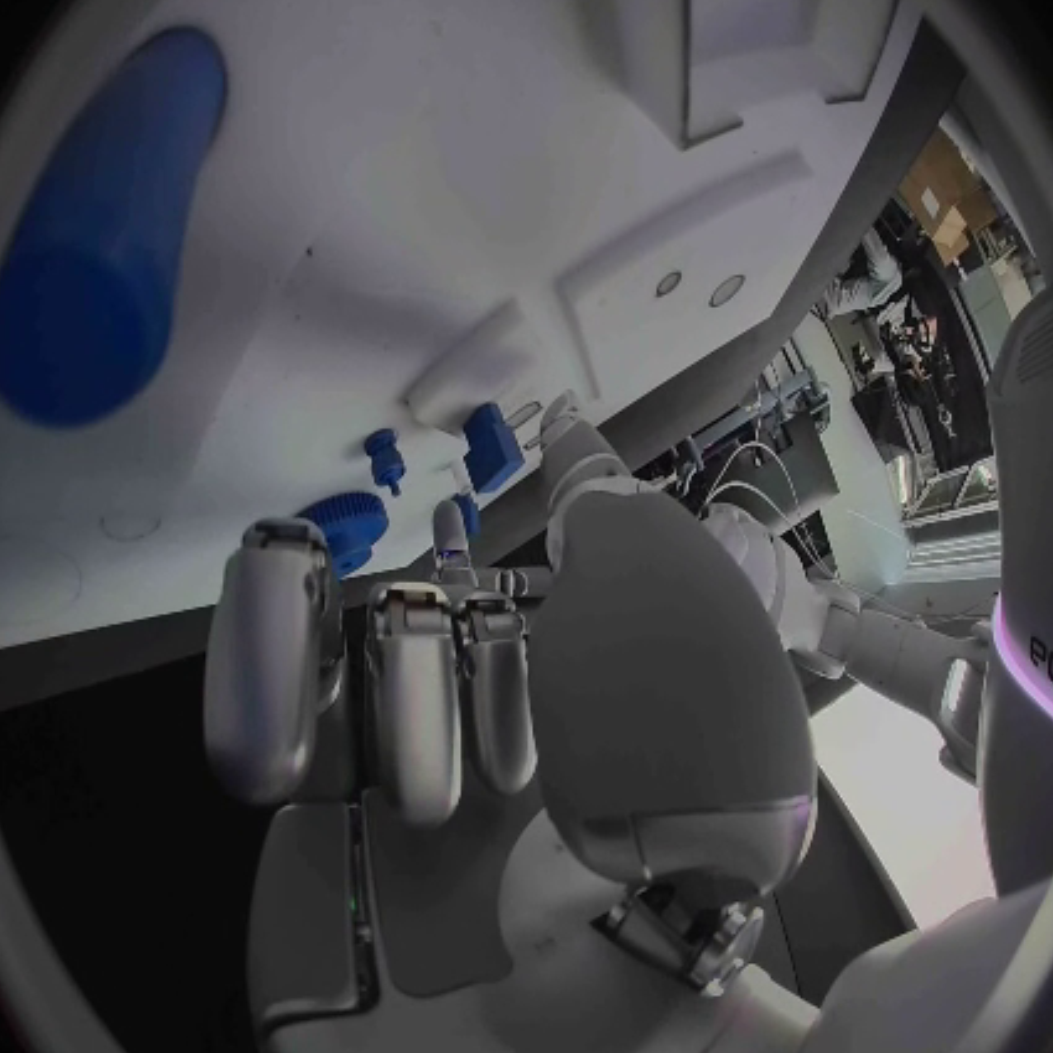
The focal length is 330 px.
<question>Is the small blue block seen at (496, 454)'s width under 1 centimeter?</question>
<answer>nope</answer>
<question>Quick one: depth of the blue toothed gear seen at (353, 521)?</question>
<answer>Somewhere near 14.7 centimeters.</answer>
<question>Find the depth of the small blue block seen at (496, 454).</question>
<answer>It's 12.7 centimeters away.</answer>
